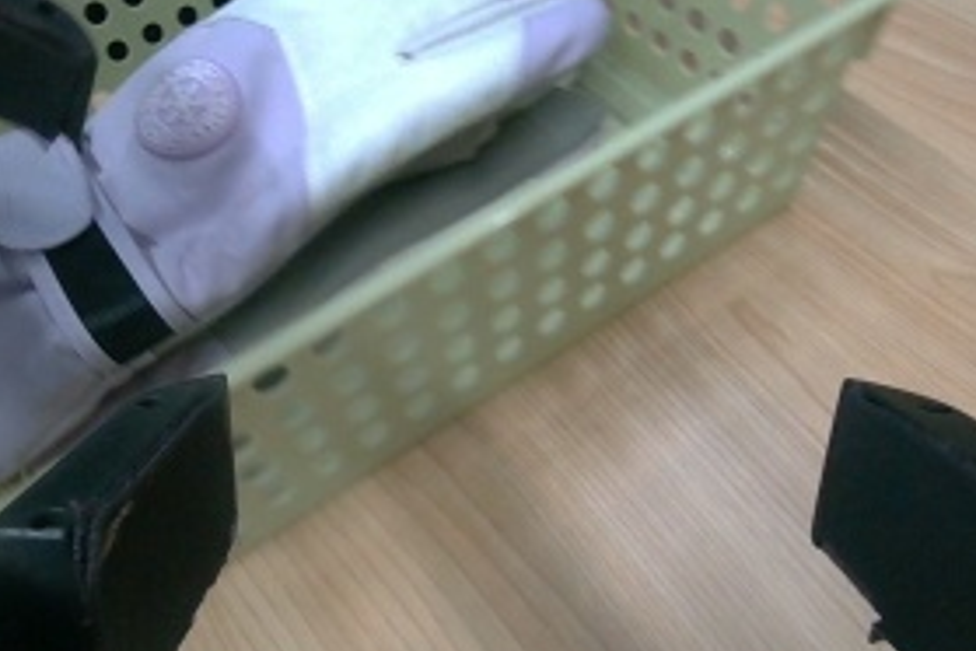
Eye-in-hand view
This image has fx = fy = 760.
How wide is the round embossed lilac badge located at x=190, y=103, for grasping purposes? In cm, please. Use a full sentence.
Edge to edge, the round embossed lilac badge located at x=190, y=103 spans 3.0 cm.
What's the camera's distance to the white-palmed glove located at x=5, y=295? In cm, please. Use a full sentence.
The white-palmed glove located at x=5, y=295 sits 18.8 cm from the camera.
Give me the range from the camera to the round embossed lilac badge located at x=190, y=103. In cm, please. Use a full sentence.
Looking through the camera, the round embossed lilac badge located at x=190, y=103 is about 20.6 cm away.
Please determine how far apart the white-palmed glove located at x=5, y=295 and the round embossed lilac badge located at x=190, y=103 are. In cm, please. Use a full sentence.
A string stretched from the white-palmed glove located at x=5, y=295 to the round embossed lilac badge located at x=190, y=103 would measure 7.0 cm.
